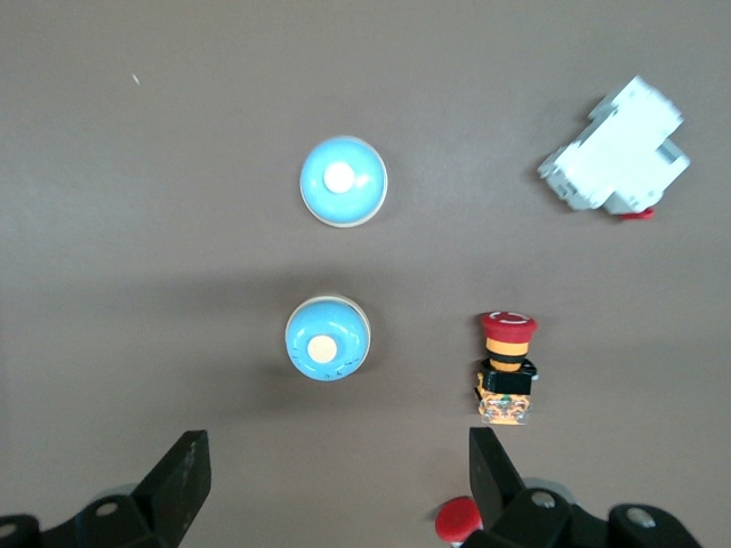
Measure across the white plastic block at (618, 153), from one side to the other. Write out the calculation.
True size ≈ 6.7 cm
Edges: (588, 124), (662, 195)
Size in the image = √((662 - 588)² + (195 - 124)²) = 103 px
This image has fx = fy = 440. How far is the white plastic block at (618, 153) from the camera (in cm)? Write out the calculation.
Depth = focal length × true size / size in the image = 440 × 6.7 / 103 = 28.6 cm
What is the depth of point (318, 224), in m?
0.33
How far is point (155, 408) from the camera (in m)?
0.35
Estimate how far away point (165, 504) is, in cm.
11.6
